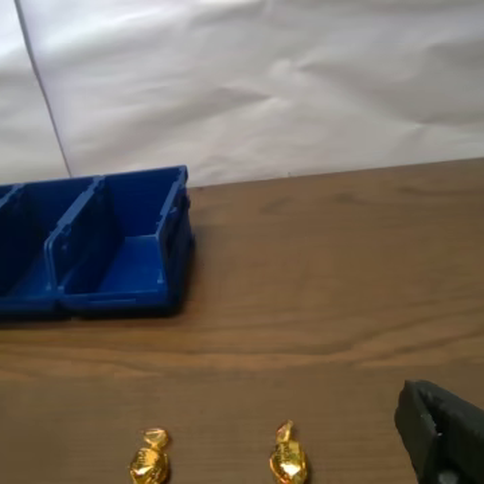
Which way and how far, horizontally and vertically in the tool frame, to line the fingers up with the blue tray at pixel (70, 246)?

left: 119 mm, down: 112 mm

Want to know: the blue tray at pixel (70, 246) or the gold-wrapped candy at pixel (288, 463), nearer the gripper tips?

the gold-wrapped candy

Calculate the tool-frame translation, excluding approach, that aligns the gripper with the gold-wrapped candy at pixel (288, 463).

right: 48 mm, down: 145 mm

